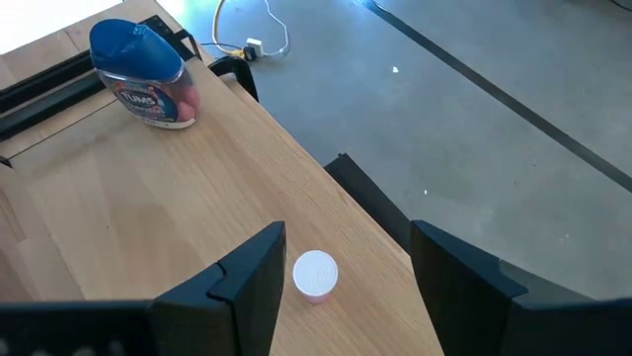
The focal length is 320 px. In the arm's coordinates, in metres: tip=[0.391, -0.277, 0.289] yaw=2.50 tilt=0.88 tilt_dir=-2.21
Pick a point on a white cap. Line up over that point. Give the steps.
White cap: at (316, 274)
Where the gripper would land: (338, 302)
Offset right in the image ≈ -0.016 m
Offset up in the image ≈ 0.006 m
Image right, in the arm's axes = (cos(yaw), sin(yaw)) = (cos(2.50), sin(2.50)) = (-0.801, 0.598)
Image up, in the arm's axes = (-sin(yaw), cos(yaw)) = (-0.598, -0.801)
Move = offset right · image right + offset up · image up = -0.016 · (-0.801, 0.598) + 0.006 · (-0.598, -0.801) = (0.009, -0.014) m
New position = tip + move = (0.391, -0.277) + (0.009, -0.014) = (0.400, -0.291) m
Distance to move = √(0.009² + (-0.014)²) = 0.017 m
Lined up already (within 0.02 m)? 0.017 < 0.02, so yes
